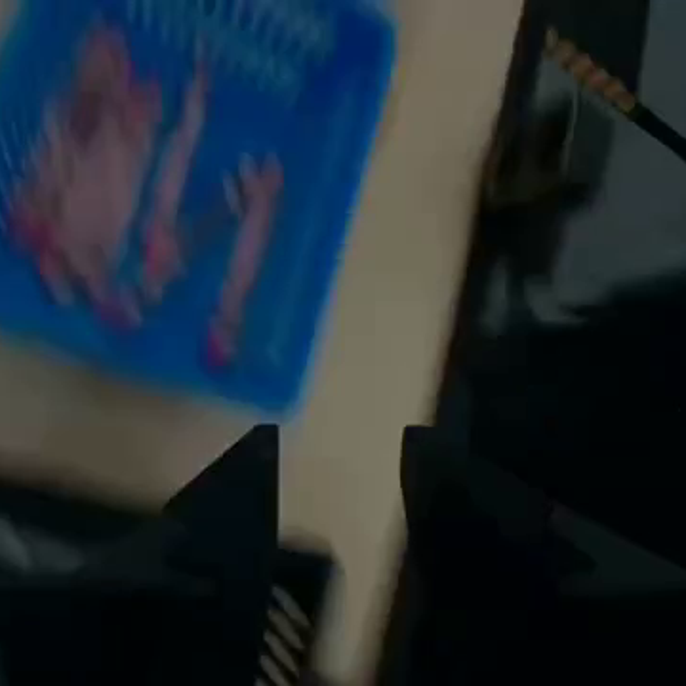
Q: With 5 inches more along my pointing direction, would I still be short of the blue tray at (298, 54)?
A: Yes
Q: by how far is the blue tray above or below the gripper axis in the wrist cam image
(in inches)
A: Up by 3 inches
